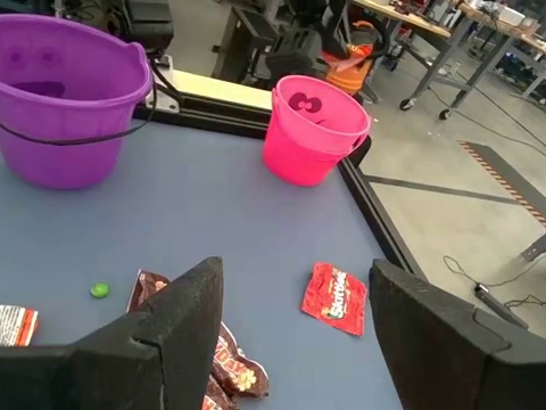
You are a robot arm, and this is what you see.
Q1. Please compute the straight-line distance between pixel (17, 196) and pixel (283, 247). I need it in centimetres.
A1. Approximately 29.8 cm

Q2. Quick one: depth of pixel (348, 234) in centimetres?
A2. Approximately 53.1 cm

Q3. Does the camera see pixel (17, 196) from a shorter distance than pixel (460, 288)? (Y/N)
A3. Y

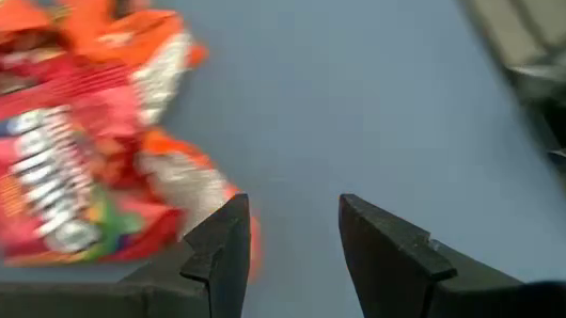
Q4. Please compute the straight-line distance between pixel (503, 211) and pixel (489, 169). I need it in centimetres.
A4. Approximately 2.8 cm

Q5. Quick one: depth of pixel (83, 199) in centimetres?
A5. Approximately 11.8 cm

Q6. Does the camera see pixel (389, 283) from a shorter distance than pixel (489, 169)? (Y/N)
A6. Y

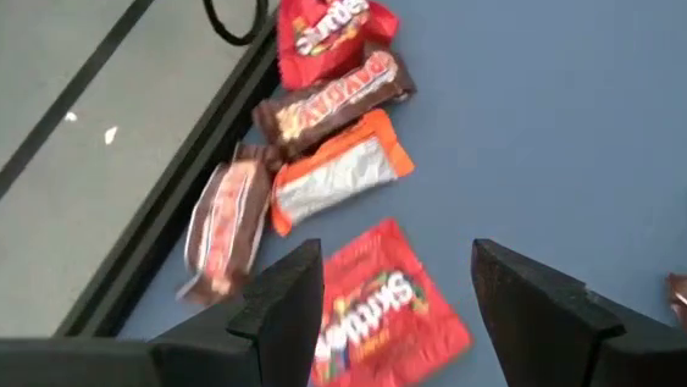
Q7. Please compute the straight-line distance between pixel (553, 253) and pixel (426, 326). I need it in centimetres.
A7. Approximately 7.4 cm

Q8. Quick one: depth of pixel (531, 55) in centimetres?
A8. Approximately 22.7 cm

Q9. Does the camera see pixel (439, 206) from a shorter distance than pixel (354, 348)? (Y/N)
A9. N

